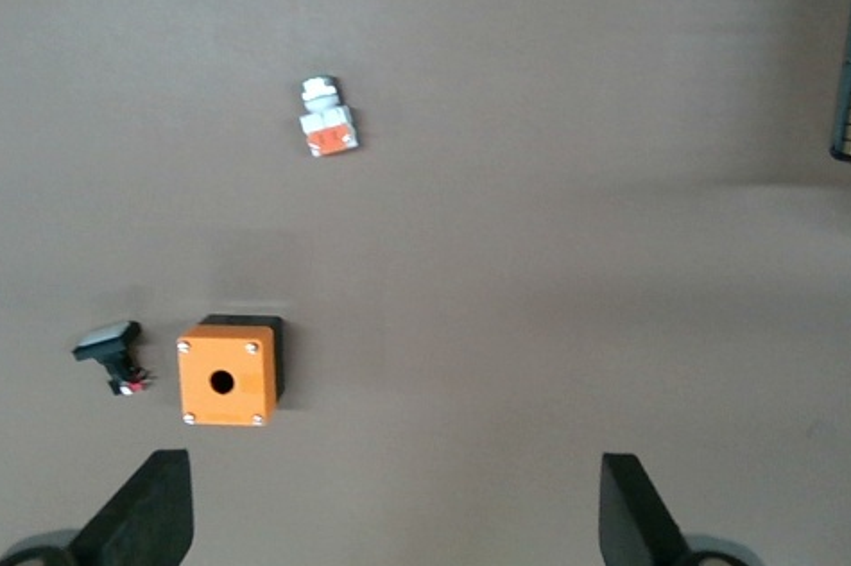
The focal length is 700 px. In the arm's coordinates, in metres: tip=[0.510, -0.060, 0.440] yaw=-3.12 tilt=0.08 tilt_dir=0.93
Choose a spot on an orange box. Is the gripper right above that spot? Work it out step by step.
Orange box: at (232, 369)
Where the gripper would land: (452, 224)
Gap right in the image ~ -0.184 m
Gap up in the image ~ -0.112 m
Image right, in the arm's axes = (cos(yaw), sin(yaw)) = (cos(-3.12), sin(-3.12)) = (-1.000, -0.022)
Image up, in the arm's axes = (-sin(yaw), cos(yaw)) = (0.022, -1.000)
Move = gap right * image right + gap up * image up = -0.184 * (-1.000, -0.022) + (-0.112) * (0.022, -1.000) = (0.182, 0.116) m
Goal = tip + move = (0.510, -0.060) + (0.182, 0.116) = (0.692, 0.056) m
Length of the move = sqrt(0.182**2 + 0.116**2) = 0.216 m
Lined up (within 0.02 m)? 0.216 >= 0.02, so no
